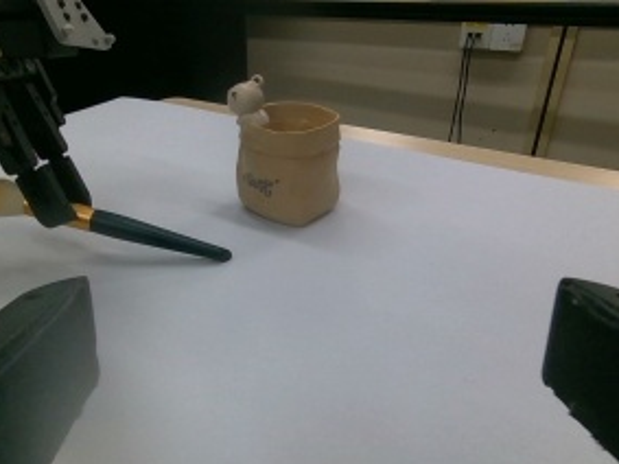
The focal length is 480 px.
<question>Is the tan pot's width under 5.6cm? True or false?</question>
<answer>False.</answer>
